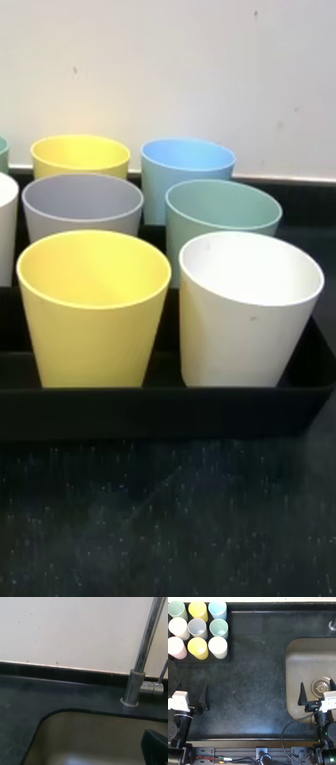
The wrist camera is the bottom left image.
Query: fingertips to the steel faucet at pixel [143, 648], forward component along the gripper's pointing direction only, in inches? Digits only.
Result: 11
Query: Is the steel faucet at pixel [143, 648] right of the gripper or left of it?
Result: right
